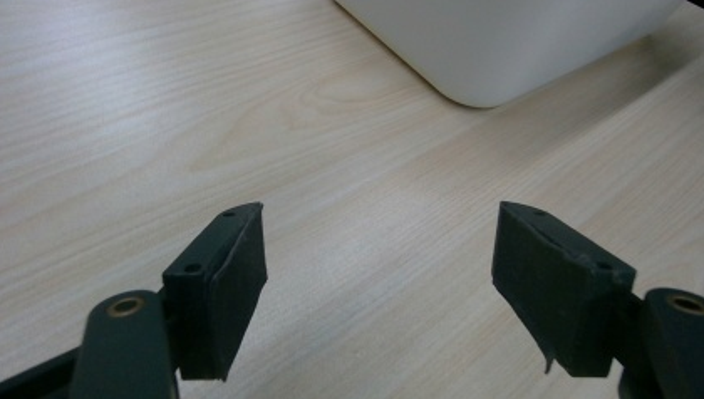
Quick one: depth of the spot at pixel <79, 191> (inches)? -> The spot at pixel <79, 191> lies at roughly 6.4 in from the camera.
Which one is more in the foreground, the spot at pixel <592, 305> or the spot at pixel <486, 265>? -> Checking the spot at pixel <592, 305> against the spot at pixel <486, 265>, the one with less depth is the spot at pixel <592, 305>.
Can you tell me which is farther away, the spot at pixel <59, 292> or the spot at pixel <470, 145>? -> Comparing the spot at pixel <470, 145> and the spot at pixel <59, 292>, the more distant object is the spot at pixel <470, 145>.
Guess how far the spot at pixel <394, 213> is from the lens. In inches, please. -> Along the camera's viewing axis, the spot at pixel <394, 213> is 7.1 in out.
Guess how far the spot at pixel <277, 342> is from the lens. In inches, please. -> In this image, the depth of the spot at pixel <277, 342> is roughly 5.5 in.
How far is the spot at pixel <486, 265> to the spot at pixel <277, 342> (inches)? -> The spot at pixel <486, 265> and the spot at pixel <277, 342> sit about 3.9 in from each other.
